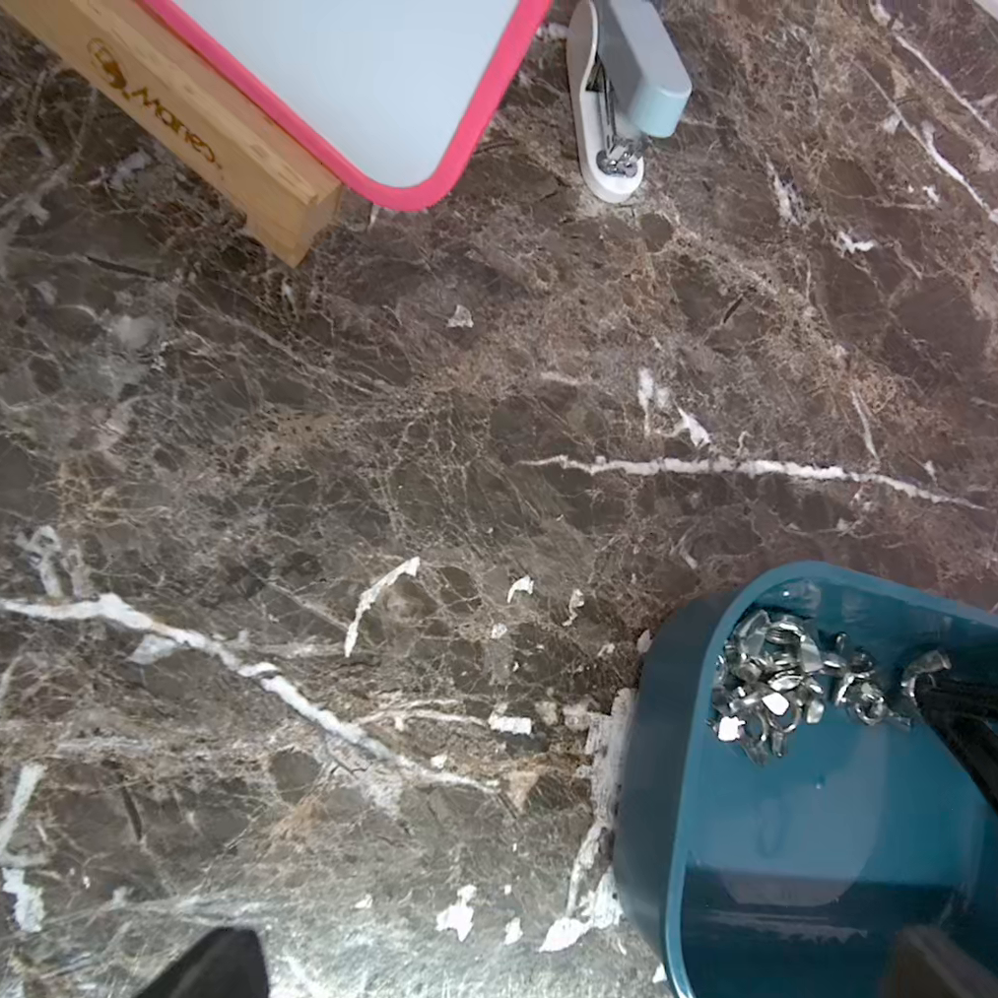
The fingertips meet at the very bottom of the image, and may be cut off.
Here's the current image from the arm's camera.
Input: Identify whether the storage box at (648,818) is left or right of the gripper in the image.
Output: Right.
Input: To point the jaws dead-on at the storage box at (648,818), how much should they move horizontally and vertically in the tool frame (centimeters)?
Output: Right by 2.7 centimetres, down by 8.7 centimetres.
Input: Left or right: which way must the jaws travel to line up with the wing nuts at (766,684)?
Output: Right.
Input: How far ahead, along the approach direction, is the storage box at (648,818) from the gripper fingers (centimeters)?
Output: 11.4 centimetres.
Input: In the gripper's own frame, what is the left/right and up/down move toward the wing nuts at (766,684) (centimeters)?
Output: Right by 8.8 centimetres, down by 8.2 centimetres.
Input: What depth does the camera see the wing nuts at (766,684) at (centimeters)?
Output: 29.8 centimetres.
